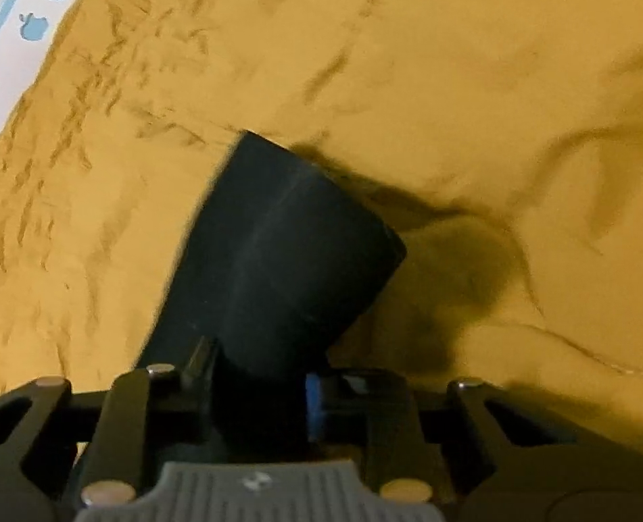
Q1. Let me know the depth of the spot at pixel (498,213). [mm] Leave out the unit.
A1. 150

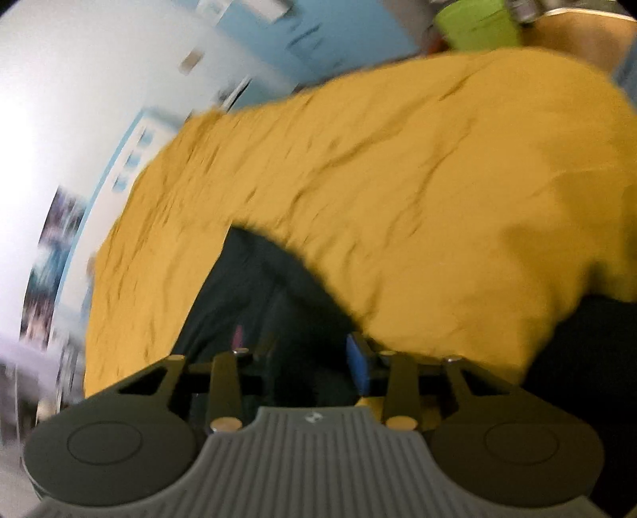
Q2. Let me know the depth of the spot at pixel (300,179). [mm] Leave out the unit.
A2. 355

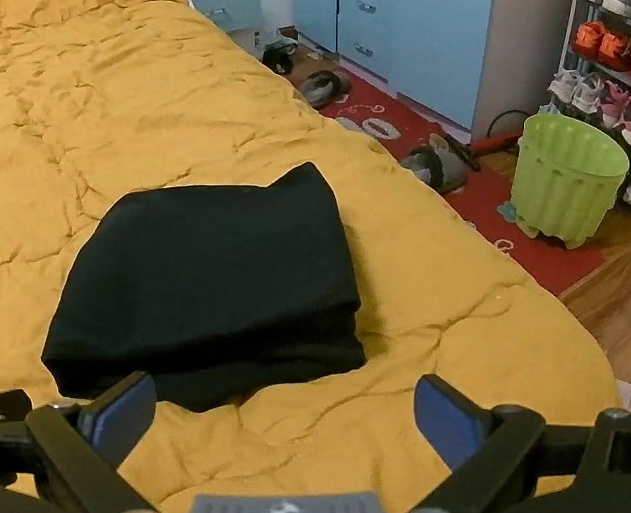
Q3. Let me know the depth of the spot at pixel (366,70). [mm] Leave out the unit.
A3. 2050

